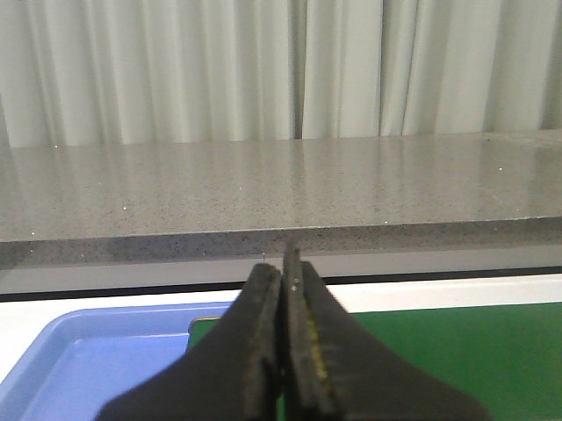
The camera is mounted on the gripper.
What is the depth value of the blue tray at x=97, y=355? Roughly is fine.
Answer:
About 48 cm.
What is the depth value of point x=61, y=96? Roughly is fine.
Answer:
About 106 cm.
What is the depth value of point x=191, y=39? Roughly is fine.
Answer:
About 108 cm.
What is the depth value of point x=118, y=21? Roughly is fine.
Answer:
About 104 cm.
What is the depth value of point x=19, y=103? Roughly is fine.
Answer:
About 107 cm.
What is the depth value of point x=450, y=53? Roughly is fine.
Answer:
About 118 cm.
